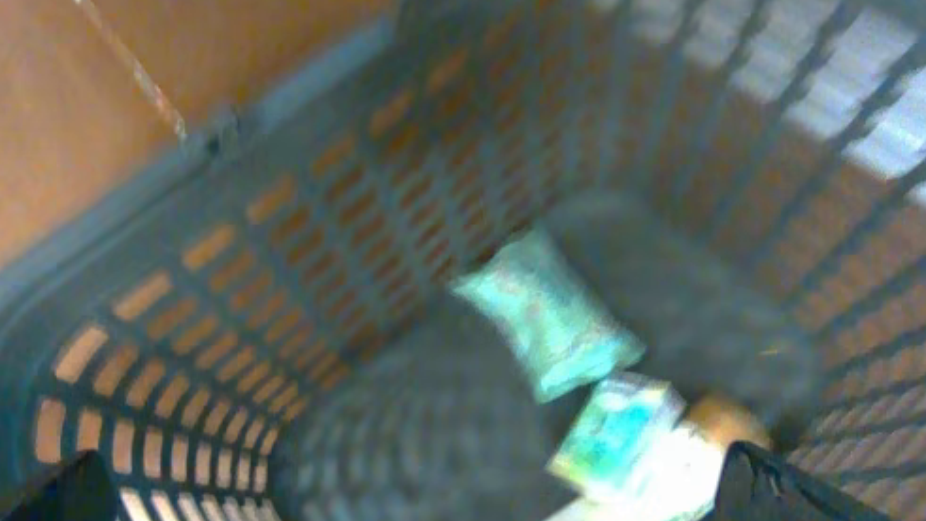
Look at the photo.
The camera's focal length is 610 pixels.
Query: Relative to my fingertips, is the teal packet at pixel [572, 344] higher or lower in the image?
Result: The teal packet at pixel [572, 344] is higher in the image.
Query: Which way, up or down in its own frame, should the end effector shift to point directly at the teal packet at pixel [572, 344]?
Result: Shift down.
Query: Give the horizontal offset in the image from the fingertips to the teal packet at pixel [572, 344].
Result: Maybe 9.9 centimeters to the right.
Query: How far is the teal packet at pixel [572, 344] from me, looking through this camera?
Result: Approximately 40.4 centimeters.
